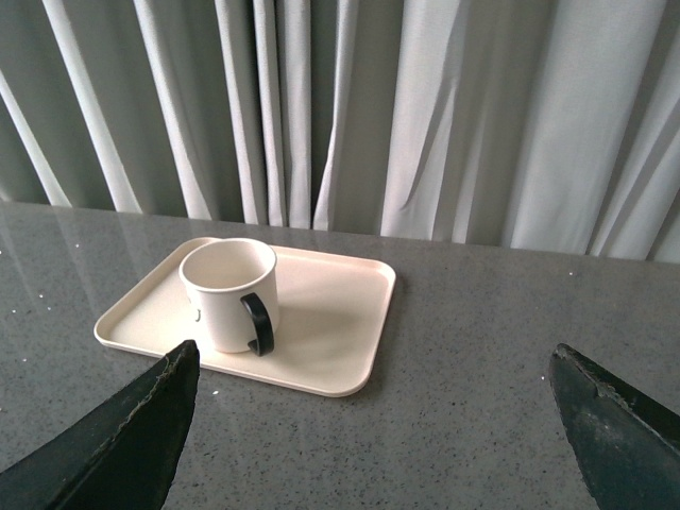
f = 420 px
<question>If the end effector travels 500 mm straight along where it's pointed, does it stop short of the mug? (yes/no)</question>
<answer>No</answer>
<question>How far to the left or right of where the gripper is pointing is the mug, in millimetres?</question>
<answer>133 mm left</answer>
